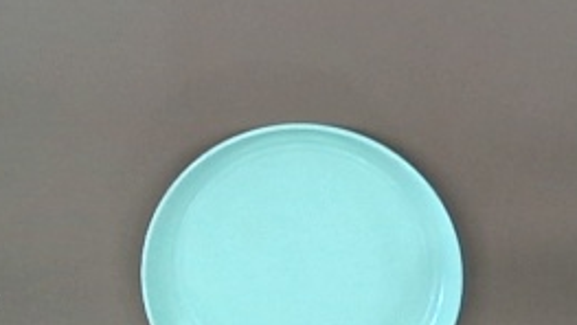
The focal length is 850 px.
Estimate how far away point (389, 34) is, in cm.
51.6
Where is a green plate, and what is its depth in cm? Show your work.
Position in the image: (301, 275)
Edge pixels: (141, 276), (464, 276)
Size in pixels = 464 - 141 = 323 px
Real size ≈ 20.0 cm
Depth = focal length * real size / size in pixels = 850 * 20.0 / 323 = 52.6 cm
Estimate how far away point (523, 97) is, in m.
0.520
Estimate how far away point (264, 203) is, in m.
0.532
